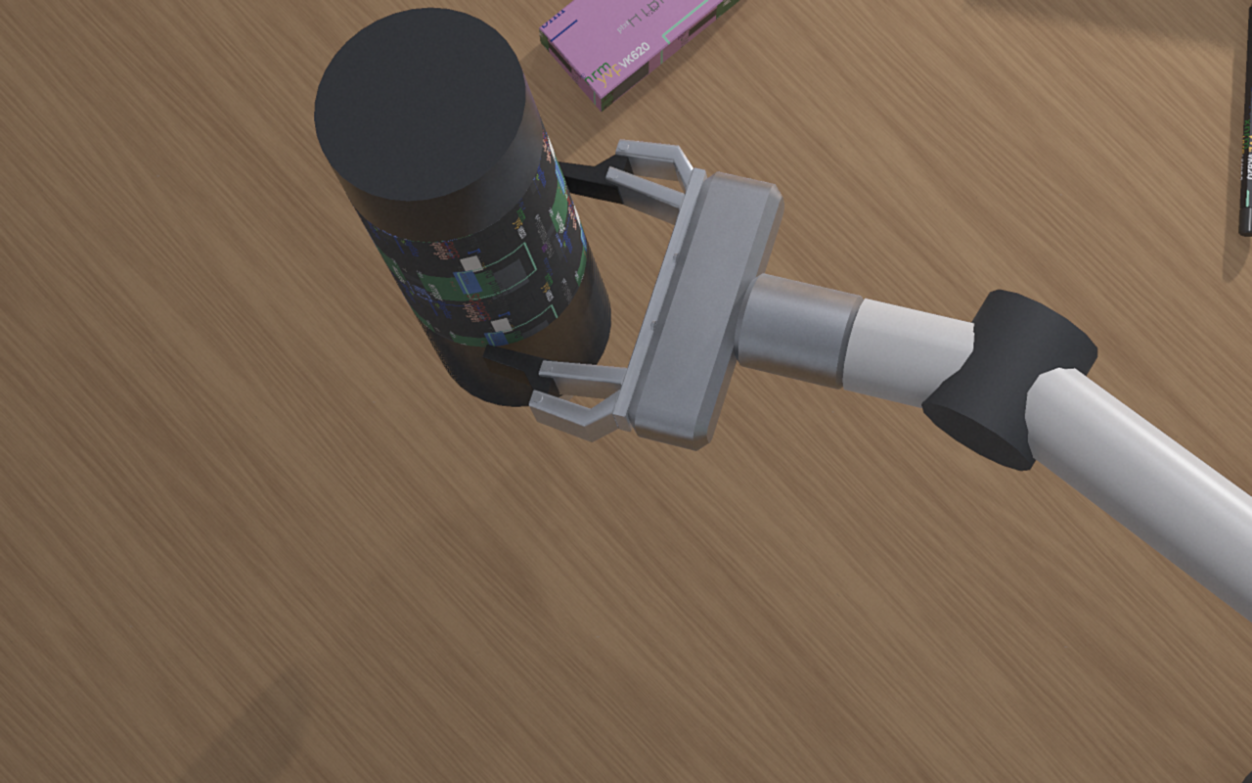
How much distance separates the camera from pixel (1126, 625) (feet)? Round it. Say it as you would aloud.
four feet

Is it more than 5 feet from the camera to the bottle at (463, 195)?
no

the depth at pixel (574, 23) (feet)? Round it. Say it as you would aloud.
five feet

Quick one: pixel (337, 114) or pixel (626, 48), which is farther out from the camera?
pixel (626, 48)

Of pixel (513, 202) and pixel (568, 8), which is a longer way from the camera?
pixel (568, 8)

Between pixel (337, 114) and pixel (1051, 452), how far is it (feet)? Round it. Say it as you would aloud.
one foot

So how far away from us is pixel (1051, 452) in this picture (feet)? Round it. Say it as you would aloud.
four feet

